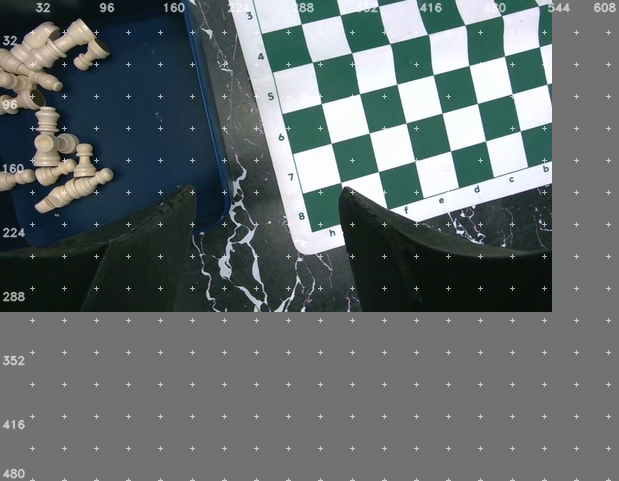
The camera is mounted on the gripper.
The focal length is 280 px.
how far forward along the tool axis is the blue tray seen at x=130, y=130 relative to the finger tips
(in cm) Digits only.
9.1
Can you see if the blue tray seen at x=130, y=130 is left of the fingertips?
yes
